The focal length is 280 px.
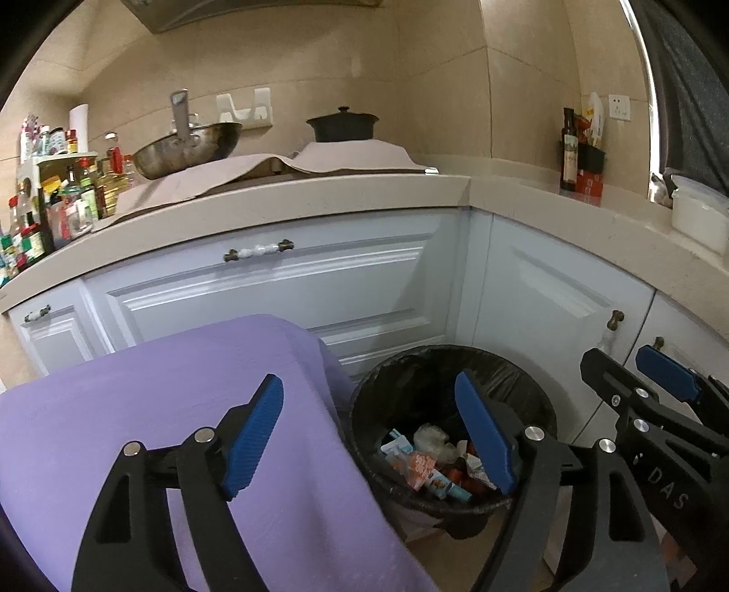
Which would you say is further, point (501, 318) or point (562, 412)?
point (501, 318)

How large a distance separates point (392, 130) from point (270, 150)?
0.444 m

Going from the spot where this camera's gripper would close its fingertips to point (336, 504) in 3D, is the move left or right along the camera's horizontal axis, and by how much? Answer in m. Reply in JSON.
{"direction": "left", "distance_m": 0.022}

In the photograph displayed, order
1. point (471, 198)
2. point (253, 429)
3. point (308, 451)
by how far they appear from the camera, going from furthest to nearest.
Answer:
1. point (471, 198)
2. point (308, 451)
3. point (253, 429)

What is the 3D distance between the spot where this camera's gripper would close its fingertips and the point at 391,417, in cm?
32.5

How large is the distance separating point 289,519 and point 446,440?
0.317m

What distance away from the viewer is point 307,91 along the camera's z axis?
28.90 inches

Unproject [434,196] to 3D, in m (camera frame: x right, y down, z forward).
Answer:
(0.119, -0.200, 0.470)

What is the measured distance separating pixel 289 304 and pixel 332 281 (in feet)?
0.299

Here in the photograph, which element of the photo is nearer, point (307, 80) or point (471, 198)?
point (471, 198)

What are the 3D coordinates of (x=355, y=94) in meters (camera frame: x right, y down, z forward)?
(-0.047, -0.753, 0.784)

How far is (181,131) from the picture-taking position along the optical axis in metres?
0.378

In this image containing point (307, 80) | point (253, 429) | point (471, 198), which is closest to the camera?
point (253, 429)

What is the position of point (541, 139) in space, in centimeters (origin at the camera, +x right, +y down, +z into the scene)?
(47.2, -45.8, 55.6)

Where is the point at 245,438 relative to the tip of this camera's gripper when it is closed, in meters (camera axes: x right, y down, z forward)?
(-0.037, 0.005, -0.059)

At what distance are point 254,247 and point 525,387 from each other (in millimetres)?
461

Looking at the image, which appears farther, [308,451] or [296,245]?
[296,245]

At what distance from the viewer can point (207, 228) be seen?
0.372 metres

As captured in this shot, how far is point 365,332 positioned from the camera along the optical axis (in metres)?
0.591

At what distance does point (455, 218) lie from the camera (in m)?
0.523

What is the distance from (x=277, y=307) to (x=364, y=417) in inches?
10.29

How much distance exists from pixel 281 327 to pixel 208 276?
0.621 feet

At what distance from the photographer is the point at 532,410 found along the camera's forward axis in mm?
318

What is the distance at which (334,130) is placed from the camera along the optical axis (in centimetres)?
59.6

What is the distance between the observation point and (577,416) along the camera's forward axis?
33.4cm

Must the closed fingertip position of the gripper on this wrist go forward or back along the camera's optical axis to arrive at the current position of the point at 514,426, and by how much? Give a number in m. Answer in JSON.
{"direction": "back", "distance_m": 0.058}

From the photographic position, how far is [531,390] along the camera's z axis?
33.5 centimetres
